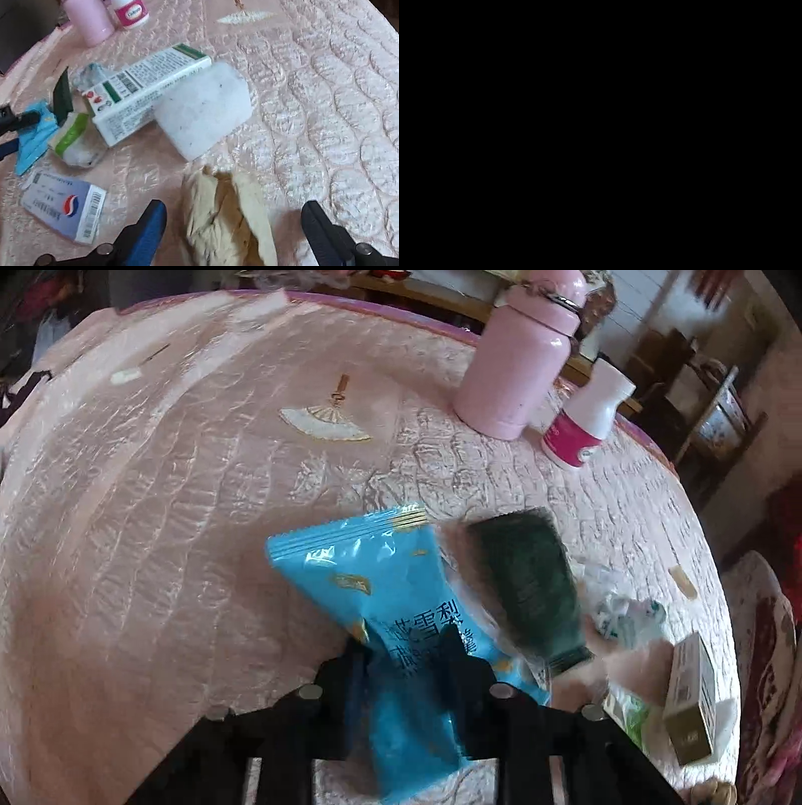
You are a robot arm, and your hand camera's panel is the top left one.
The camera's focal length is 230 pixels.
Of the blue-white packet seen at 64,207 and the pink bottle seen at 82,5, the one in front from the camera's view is the blue-white packet.
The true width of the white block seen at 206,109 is 2 inches.
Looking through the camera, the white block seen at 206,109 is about 5 inches away.
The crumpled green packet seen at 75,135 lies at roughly 7 inches from the camera.
